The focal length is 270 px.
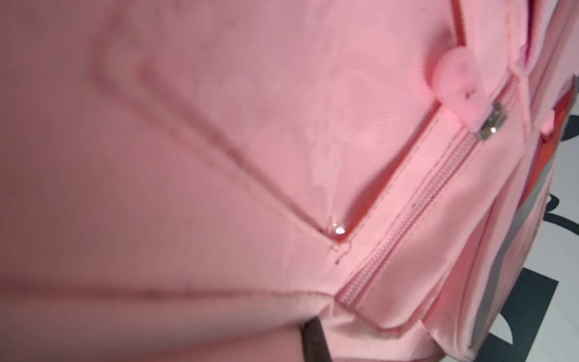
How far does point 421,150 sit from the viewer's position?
0.271 ft

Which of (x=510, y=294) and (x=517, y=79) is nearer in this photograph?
(x=517, y=79)

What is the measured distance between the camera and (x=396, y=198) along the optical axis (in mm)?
86

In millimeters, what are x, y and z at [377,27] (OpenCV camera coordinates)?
(20, -33, 62)

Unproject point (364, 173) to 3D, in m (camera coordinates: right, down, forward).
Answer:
(0.021, -0.002, 0.075)

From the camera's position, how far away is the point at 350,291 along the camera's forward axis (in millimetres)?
95

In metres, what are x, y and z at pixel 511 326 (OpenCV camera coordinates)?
(0.508, 0.313, 0.608)

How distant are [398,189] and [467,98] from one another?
3.4cm

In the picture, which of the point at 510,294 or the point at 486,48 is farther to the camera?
the point at 510,294

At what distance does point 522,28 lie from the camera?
93 mm

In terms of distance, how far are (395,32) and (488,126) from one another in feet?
0.181

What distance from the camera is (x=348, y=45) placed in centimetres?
5.9

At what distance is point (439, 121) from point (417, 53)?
0.074 ft

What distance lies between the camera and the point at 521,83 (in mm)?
104

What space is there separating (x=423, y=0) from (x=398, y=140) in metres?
0.033

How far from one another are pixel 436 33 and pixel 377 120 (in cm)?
2.8

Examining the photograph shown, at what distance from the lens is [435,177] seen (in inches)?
3.65

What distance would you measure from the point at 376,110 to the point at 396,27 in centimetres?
1.9

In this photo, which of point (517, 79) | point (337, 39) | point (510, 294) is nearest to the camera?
point (337, 39)

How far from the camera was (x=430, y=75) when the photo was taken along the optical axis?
76 mm

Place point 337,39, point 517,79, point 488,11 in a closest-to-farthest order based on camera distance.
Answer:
point 337,39 → point 488,11 → point 517,79

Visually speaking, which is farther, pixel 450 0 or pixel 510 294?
pixel 510 294

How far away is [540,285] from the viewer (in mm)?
585
